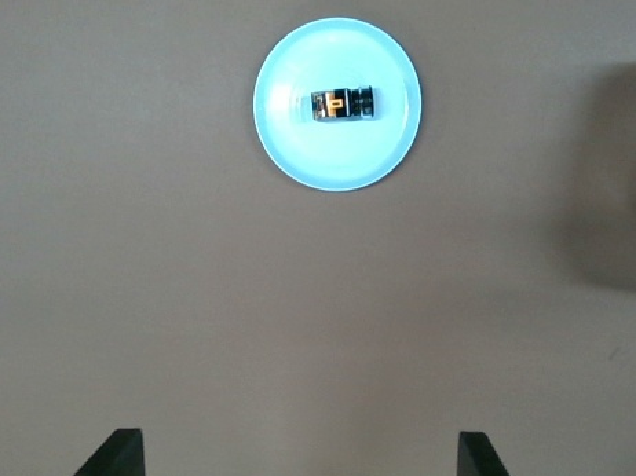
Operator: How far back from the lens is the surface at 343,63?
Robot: Roughly 596 mm.
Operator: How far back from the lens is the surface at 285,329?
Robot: Roughly 662 mm.
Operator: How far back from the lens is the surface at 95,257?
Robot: Roughly 664 mm.
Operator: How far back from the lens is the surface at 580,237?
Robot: Roughly 616 mm.
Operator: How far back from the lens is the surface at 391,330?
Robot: Roughly 652 mm.
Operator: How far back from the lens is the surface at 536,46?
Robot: Roughly 584 mm.
